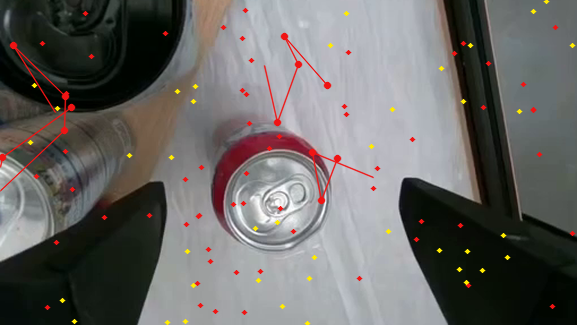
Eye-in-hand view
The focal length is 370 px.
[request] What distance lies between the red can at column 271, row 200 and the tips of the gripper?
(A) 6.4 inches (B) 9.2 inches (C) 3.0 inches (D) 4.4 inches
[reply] (C) 3.0 inches
